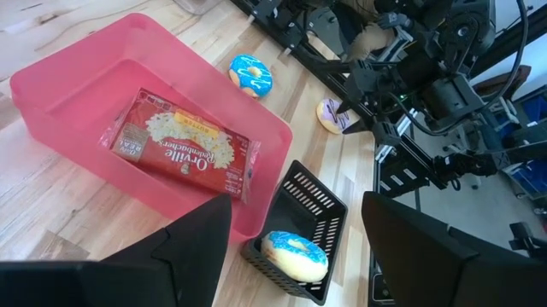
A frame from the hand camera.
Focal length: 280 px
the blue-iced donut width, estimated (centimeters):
4.7
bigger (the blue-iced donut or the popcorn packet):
popcorn packet
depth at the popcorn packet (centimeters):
33.7
